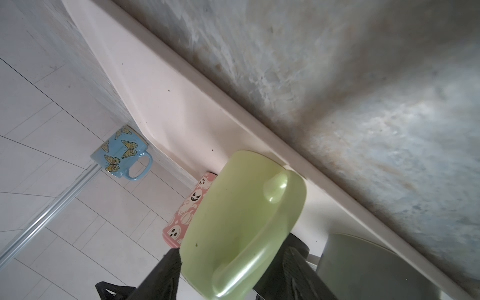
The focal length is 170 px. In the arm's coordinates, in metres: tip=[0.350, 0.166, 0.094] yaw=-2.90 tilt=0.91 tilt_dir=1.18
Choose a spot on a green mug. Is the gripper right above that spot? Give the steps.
Green mug: pixel (241, 220)
Spot straight below the gripper: (281, 172)
Gap right in the picture ≈ -0.005 m
Gap up in the picture ≈ -0.019 m
Picture right, in the arm's axes = (cos(yaw), sin(yaw)) = (cos(-2.90), sin(-2.90)) = (-0.971, -0.239)
Picture up, in the arm's axes = (-sin(yaw), cos(yaw)) = (0.239, -0.971)
Move = gap right × picture right + gap up × picture up = -0.005 × (-0.971, -0.239) + (-0.019) × (0.239, -0.971) = (0.000, 0.020) m
Target = tip + move = (0.350, 0.166) + (0.000, 0.020) = (0.350, 0.186) m
Length of the move = √(0.000² + 0.020²) = 0.02000 m
Lined up (within 0.02 m)? 0.02000 ≥ 0.02, so no
